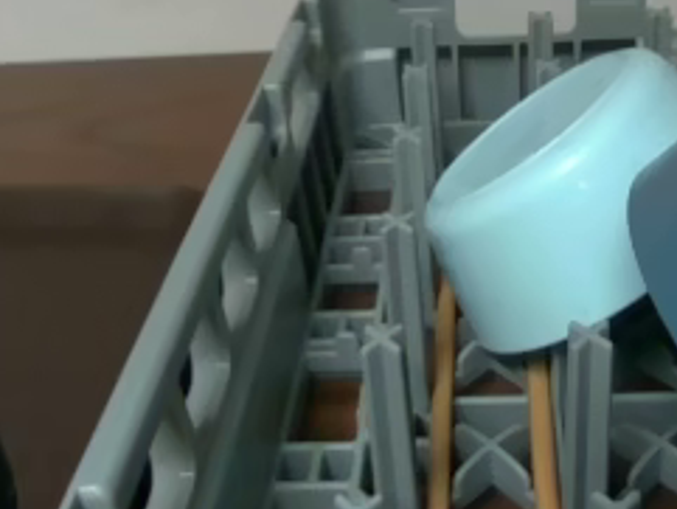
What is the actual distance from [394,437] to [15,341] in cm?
20.8

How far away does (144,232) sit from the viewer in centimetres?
46.2

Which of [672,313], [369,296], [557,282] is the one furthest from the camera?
[369,296]

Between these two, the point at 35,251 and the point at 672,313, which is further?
the point at 35,251

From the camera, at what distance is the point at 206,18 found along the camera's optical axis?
0.64m

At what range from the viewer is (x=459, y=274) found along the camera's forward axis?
294mm

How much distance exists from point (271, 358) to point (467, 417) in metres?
0.07

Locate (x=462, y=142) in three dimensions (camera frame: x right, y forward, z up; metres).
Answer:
(0.063, 0.455, 0.057)

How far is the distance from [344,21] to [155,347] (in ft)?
0.87

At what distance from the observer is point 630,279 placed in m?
0.26

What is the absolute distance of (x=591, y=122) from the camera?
0.851 feet

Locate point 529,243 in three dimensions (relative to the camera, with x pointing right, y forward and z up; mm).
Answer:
(57, 265, 3)

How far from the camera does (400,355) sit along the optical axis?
24.7cm

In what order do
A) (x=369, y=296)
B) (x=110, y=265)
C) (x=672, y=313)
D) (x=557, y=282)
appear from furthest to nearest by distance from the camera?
(x=110, y=265), (x=369, y=296), (x=557, y=282), (x=672, y=313)

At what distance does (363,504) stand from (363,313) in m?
0.10

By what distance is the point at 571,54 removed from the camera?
1.461 feet

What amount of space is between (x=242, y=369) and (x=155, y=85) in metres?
0.37

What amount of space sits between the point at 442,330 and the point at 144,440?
0.15m

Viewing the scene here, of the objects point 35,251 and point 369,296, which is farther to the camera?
point 35,251

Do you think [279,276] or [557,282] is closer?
[557,282]

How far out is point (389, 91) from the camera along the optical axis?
47.4 centimetres

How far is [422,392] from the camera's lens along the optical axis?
315 mm

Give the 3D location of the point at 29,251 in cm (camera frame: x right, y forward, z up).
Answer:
(-14.6, 46.0, 0.3)
